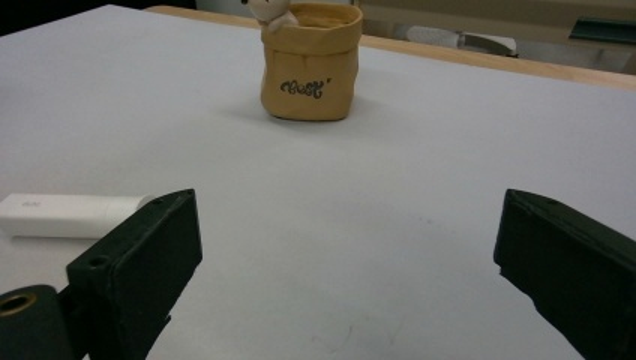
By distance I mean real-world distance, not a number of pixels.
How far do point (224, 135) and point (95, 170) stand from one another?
95 millimetres

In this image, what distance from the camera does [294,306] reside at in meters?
0.154

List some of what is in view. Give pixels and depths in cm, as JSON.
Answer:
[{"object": "pot", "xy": [309, 63], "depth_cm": 23.5}, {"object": "white cylinder", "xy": [71, 216], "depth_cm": 18.0}]

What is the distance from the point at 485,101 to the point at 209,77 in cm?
27.1

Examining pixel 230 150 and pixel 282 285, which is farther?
pixel 230 150

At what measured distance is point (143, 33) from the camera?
45.6cm

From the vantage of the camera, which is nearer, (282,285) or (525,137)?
(282,285)

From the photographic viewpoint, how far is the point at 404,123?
0.869 feet

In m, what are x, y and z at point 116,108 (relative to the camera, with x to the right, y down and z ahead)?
(-0.187, -0.066, 0.301)

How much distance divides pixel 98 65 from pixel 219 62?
0.146 metres

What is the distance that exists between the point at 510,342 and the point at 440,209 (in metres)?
0.078

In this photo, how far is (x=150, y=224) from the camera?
0.070 meters

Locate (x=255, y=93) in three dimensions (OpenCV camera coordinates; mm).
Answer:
(-59, -82, 313)

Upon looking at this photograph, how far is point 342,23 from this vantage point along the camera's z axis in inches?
10.28

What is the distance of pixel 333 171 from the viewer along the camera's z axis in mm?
224

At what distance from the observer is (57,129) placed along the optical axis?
278 mm

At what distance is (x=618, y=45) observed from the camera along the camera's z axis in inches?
41.60

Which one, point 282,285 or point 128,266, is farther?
point 282,285
